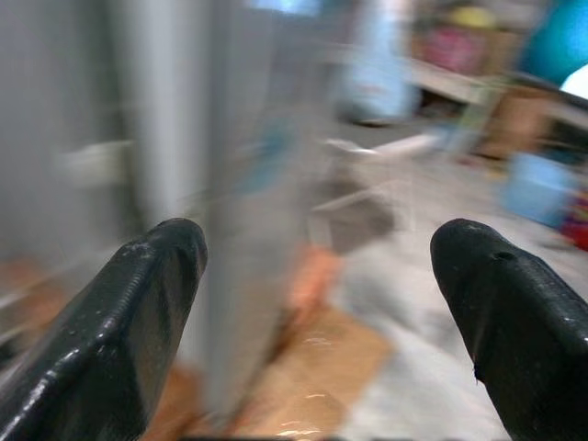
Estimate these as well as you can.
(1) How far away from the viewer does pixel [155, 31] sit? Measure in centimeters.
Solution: About 30.7 cm
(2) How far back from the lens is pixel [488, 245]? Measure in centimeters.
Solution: About 8.2 cm
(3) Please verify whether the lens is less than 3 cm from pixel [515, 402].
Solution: No
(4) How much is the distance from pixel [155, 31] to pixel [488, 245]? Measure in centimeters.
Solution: About 32.0 cm
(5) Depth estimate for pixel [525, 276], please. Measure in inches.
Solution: About 2.7 in
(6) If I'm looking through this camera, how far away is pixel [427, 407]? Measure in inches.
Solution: About 36.3 in
